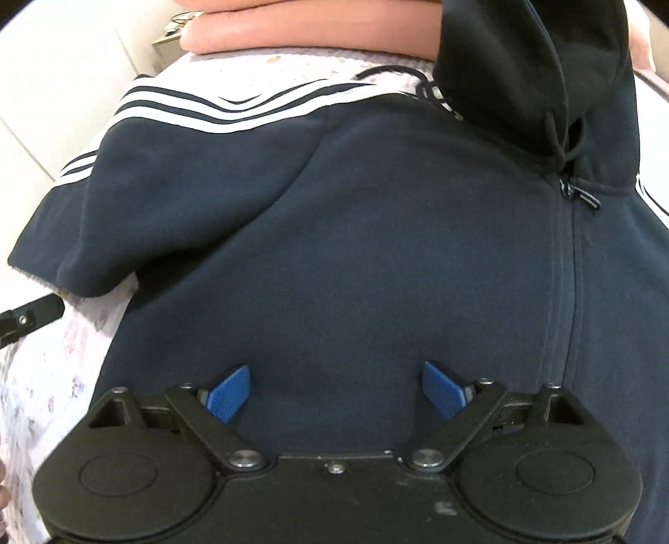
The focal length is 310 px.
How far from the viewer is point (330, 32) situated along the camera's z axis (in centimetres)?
27.9

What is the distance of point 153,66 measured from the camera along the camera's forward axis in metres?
0.846

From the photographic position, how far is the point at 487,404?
0.237 ft

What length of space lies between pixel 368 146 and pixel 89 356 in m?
0.268

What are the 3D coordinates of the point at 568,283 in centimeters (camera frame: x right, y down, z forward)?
(16.1, -0.4, 17.5)

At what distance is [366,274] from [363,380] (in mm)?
60

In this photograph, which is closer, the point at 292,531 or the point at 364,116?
the point at 292,531

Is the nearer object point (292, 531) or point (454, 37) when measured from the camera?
point (292, 531)

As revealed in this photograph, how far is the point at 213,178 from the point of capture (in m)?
0.190

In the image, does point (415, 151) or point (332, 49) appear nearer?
point (415, 151)

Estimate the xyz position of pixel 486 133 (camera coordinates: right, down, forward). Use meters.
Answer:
(0.117, -0.125, 0.206)

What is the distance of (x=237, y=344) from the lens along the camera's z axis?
16.3 cm

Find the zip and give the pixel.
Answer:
(576, 191)

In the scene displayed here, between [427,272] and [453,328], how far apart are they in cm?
3.6

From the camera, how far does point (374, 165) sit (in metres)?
0.205

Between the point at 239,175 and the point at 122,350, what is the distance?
13.9 cm

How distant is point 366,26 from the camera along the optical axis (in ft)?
0.854

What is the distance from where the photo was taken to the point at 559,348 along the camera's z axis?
0.158m
